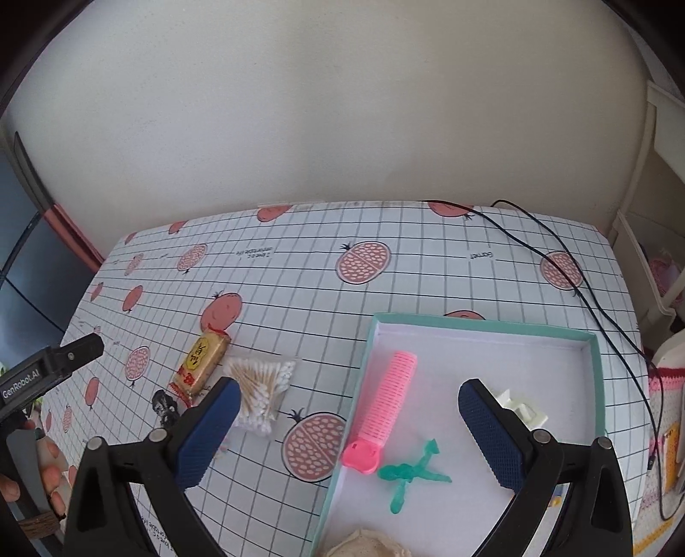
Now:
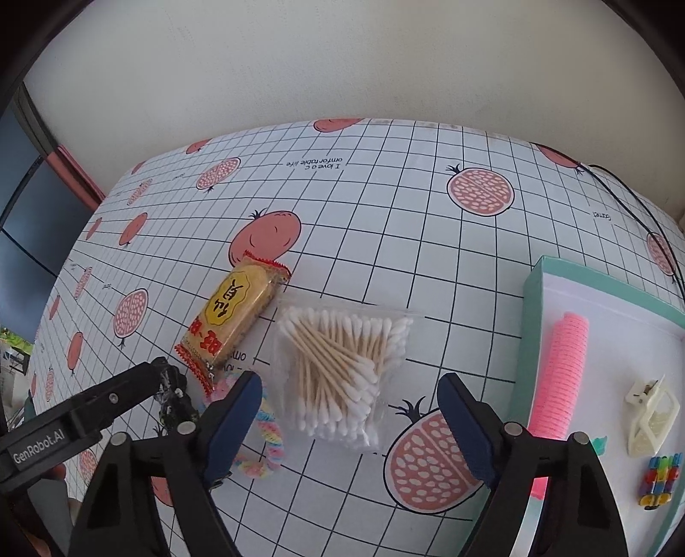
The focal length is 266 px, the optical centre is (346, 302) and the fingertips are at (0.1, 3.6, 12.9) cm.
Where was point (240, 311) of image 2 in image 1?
[205, 361]
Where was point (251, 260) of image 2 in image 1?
[210, 330]
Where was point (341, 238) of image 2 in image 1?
[264, 312]
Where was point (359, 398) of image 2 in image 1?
[257, 404]
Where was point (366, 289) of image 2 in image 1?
[275, 345]
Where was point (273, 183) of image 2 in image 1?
[227, 269]
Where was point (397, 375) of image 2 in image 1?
[287, 395]
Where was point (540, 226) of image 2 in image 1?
[405, 283]
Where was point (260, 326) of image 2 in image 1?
[217, 369]
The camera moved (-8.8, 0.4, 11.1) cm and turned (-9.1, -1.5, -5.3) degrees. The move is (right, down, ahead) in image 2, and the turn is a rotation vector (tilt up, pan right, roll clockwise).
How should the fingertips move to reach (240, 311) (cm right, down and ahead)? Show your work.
Match in image 1: (205, 361)
Lens distortion: too large to triangulate
Depth by eye ≈ 17.5 cm
Right of the camera ≈ -7.4 cm
Down from the camera ≈ 0.6 cm
Offset = (right, down, depth) - fingertips = (-7.4, 0.6, 17.5) - (0.1, 3.6, 12.9) = (-7.5, -3.0, 4.6) cm
Between the fingers? no
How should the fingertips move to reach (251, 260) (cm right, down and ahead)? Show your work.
Match in image 1: (210, 330)
Lens distortion: too large to triangulate
Depth by eye ≈ 19.0 cm
Right of the camera ≈ -7.2 cm
Down from the camera ≈ -3.2 cm
Offset = (right, down, depth) - fingertips = (-7.2, -3.2, 19.0) - (0.1, 3.6, 12.9) = (-7.3, -6.8, 6.1) cm
Between the fingers? no
